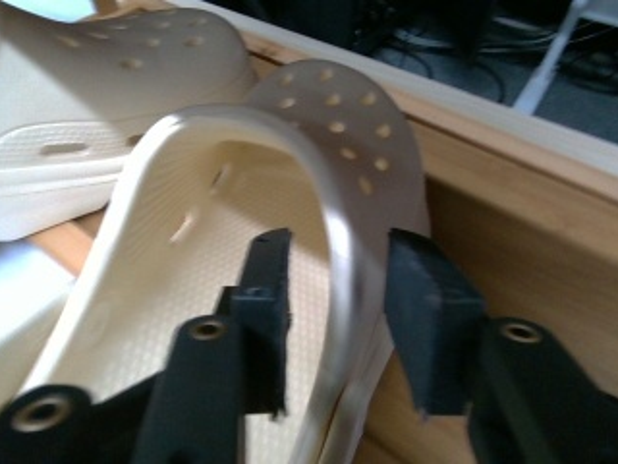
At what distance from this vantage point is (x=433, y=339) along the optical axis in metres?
0.075

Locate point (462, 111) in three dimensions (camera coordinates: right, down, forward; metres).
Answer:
(0.106, -0.084, 0.294)

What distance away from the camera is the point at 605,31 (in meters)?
1.920

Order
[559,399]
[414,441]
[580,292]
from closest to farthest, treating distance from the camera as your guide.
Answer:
[559,399] → [414,441] → [580,292]

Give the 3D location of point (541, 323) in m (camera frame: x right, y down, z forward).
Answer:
(0.107, 0.042, 0.195)

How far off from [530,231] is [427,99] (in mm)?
124

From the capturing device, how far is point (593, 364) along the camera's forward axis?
183 millimetres

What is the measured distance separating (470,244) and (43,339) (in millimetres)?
211

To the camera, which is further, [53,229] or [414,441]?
[53,229]

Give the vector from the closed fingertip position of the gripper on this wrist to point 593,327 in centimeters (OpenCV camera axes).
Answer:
(12.5, 3.5, 8.2)

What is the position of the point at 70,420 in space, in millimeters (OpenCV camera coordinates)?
(-32, 25, 54)

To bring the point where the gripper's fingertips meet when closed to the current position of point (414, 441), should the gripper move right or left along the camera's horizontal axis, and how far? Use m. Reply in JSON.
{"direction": "right", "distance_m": 0.035}

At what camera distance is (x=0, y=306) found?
0.193 m

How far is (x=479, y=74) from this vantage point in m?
1.884

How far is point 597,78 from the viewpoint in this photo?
1917 mm

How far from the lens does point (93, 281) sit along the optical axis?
6.40 inches

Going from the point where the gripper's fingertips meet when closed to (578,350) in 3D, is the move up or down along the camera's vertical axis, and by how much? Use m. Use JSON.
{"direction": "down", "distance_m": 0.044}

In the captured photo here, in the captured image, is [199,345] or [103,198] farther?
[103,198]

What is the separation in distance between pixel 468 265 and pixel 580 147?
133 mm

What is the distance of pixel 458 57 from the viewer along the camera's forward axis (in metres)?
1.969

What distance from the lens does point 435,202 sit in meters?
0.239

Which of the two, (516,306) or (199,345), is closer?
(199,345)

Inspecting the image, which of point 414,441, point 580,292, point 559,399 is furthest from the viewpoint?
point 580,292

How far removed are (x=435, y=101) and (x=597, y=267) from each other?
150 mm

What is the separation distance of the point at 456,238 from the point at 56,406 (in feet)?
0.663

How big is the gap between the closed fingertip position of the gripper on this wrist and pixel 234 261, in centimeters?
10.0

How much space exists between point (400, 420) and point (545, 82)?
6.772 ft
